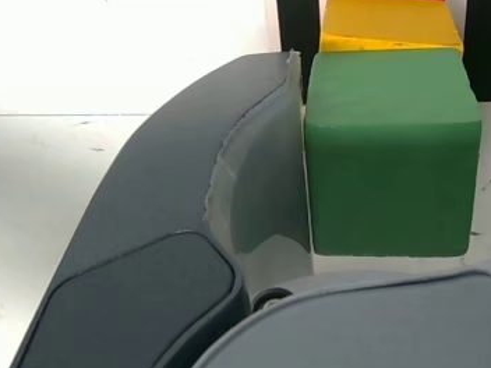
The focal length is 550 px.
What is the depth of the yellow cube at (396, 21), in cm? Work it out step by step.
Actual size ≈ 4.0 cm
Edges: (324, 21), (454, 22)
Size in the image = √((454 - 324)² + (22 - 21)²) = 130 px
Depth = focal length · actual size / size in the image = 550 · 4.0 / 130 = 16.9 cm
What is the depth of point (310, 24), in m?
0.237
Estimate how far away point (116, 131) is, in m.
0.276
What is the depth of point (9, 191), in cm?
30.4
